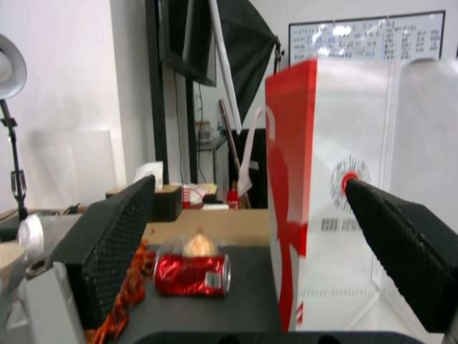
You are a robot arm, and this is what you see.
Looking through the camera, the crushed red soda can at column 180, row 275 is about 44 centimetres away.
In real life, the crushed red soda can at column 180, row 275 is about 15 centimetres long.
